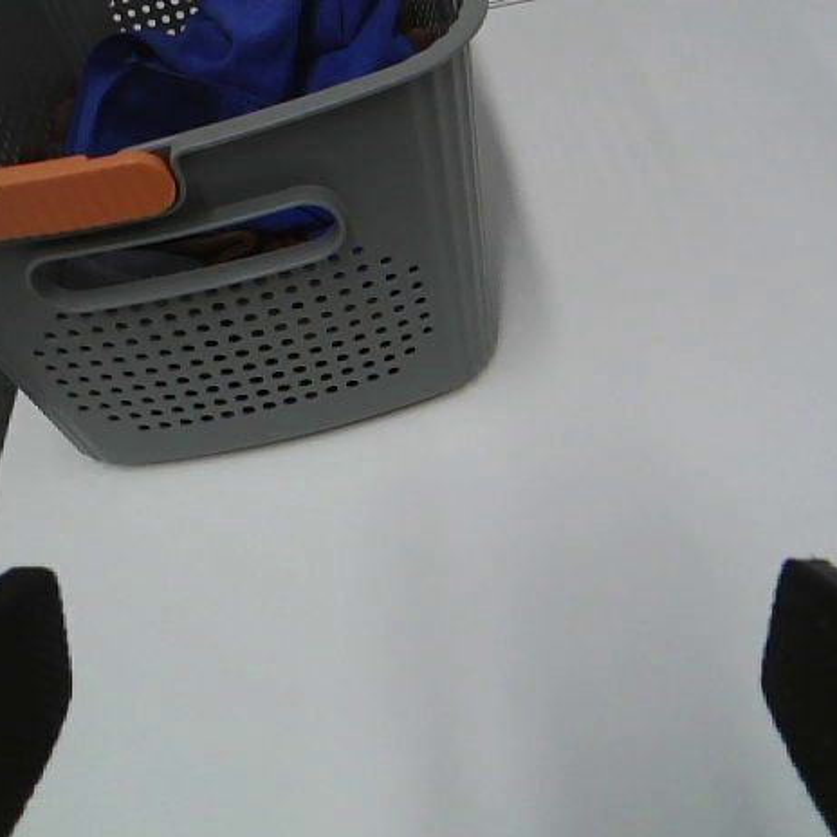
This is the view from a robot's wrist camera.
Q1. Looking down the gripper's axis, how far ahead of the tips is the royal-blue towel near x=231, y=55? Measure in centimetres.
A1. 43.1

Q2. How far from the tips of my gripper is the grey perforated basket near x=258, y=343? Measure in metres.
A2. 0.281

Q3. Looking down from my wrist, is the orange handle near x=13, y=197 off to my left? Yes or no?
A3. Yes.

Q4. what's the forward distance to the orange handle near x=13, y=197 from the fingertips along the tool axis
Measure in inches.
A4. 8.1

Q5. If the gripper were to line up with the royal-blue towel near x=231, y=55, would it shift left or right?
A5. left

